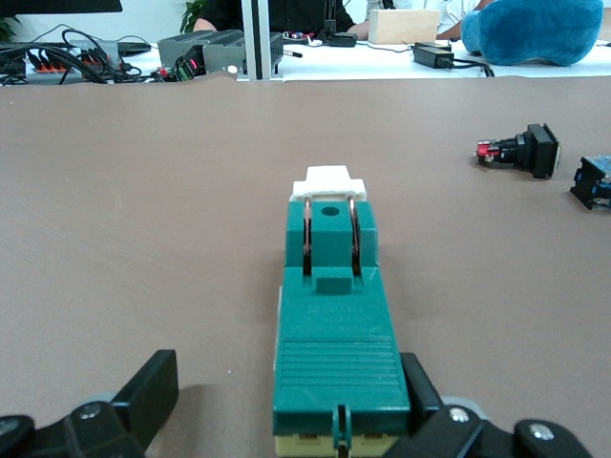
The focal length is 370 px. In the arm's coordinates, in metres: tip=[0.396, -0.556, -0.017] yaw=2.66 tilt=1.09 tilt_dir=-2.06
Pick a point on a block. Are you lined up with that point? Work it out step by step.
Block: at (335, 315)
Spot straight below the gripper: (285, 372)
Error right in the picture ≈ 0.021 m
Error up in the picture ≈ -0.003 m
Picture right, in the arm's axes = (cos(yaw), sin(yaw)) = (cos(2.66), sin(2.66)) = (-0.886, 0.463)
Picture up, in the arm's axes = (-sin(yaw), cos(yaw)) = (-0.463, -0.886)
Move = error right · picture right + error up · picture up = 0.021 · (-0.886, 0.463) + (-0.003) · (-0.463, -0.886) = (-0.017, 0.012) m
Target = tip + move = (0.396, -0.556) + (-0.017, 0.012) = (0.379, -0.544) m
Length of the move = √((-0.017)² + 0.012²) = 0.021 m
Lined up (within 0.02 m)? 0.021 ≥ 0.02, so no
